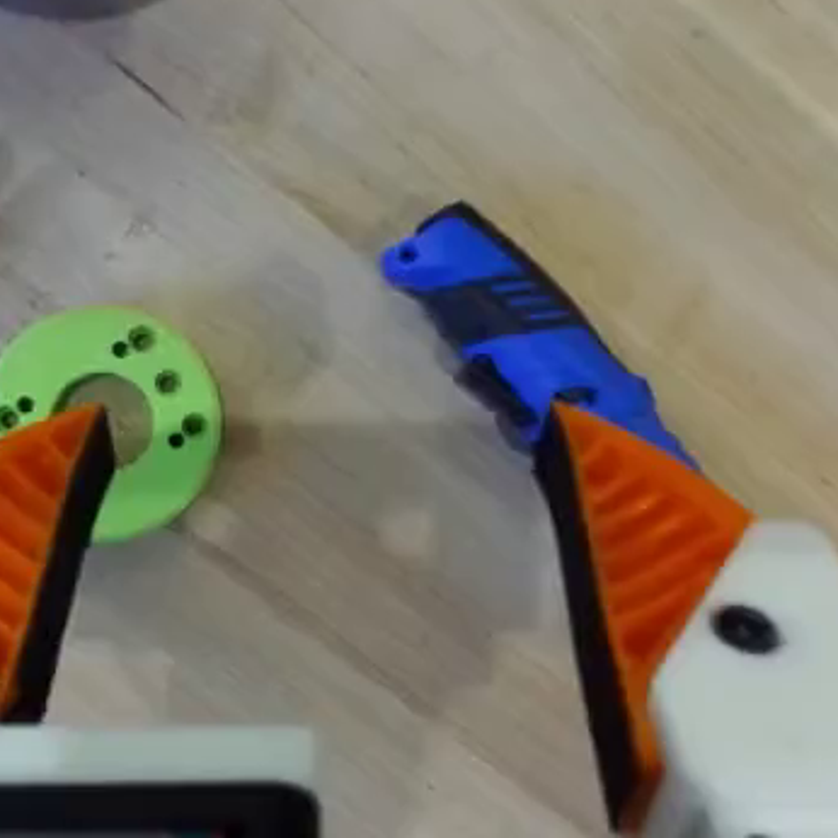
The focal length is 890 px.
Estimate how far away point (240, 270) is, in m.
0.36
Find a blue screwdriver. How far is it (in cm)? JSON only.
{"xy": [536, 352], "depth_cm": 34.1}
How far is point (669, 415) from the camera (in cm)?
38.9
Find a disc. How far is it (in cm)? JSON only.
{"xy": [61, 354], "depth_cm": 32.8}
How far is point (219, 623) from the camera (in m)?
0.35
